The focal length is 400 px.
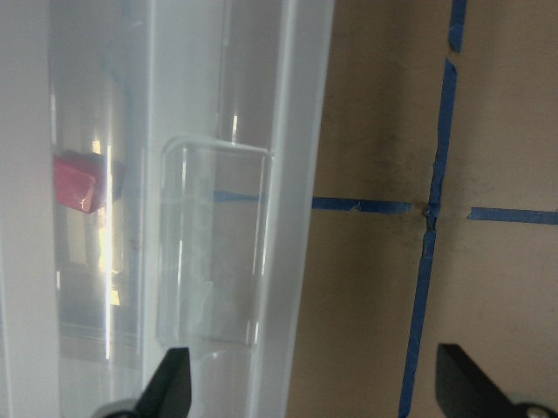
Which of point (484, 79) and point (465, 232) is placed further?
point (465, 232)

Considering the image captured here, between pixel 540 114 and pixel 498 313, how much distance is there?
0.530 ft

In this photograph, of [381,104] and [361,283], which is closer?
[381,104]

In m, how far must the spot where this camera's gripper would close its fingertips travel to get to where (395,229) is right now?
0.188

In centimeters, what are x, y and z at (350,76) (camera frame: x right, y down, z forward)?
(4.9, -9.8, 30.2)

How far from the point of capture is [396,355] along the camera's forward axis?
34.9cm

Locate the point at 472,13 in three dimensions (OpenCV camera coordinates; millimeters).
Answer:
(134, -138, 286)

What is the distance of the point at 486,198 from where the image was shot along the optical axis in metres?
0.314

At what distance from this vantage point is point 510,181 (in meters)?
0.309

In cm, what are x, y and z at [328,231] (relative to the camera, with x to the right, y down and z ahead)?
(3.6, 2.0, 33.0)

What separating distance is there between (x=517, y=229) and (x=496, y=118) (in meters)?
0.089

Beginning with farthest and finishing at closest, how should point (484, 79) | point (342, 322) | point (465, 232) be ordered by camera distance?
point (342, 322), point (465, 232), point (484, 79)

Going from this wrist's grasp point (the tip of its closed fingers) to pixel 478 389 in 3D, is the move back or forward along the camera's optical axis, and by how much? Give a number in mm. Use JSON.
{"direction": "back", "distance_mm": 46}

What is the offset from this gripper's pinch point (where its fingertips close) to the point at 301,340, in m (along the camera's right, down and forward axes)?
(0.004, 0.057, 0.194)

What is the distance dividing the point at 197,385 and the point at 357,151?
0.231m

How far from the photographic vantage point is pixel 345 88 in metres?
0.304

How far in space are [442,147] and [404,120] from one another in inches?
1.43

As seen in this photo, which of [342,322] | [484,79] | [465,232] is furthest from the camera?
[342,322]

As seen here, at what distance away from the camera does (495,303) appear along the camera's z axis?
1.088 feet

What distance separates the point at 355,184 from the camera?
1.049 feet

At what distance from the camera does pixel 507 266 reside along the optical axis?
324 mm

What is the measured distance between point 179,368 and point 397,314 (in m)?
0.250

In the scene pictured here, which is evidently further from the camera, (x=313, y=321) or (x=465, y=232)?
(x=313, y=321)

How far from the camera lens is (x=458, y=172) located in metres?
0.311

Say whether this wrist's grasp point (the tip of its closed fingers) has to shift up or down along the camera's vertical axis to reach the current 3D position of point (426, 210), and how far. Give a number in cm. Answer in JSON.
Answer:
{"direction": "up", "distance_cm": 5.7}

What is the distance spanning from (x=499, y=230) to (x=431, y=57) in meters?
0.144

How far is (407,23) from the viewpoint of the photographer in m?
0.291
